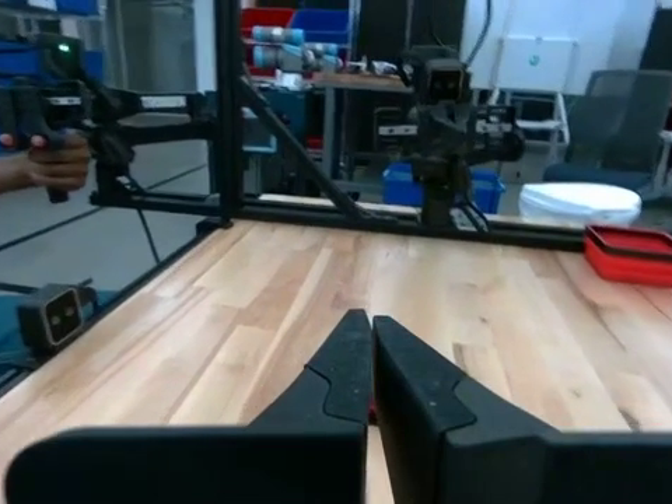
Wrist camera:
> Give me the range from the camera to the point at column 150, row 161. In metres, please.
4.568 metres
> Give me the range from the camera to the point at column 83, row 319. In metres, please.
0.439 metres
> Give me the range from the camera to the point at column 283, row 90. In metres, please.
2.467 metres
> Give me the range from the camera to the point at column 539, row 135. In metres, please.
4.479 metres
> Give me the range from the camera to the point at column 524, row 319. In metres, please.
0.517 metres
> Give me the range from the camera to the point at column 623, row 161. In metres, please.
2.724 metres
